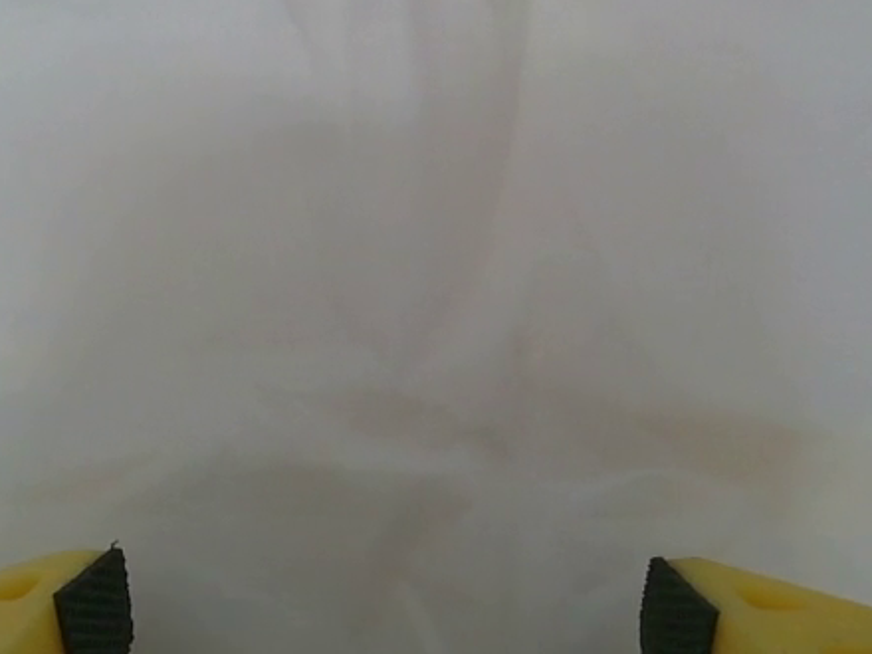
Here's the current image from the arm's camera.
shift to point the gripper at the white paper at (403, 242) (cm; use signs: + is right and up) = [0.2, 3.2]
the white paper forward distance from tips along the gripper's axis (cm) = 3.2
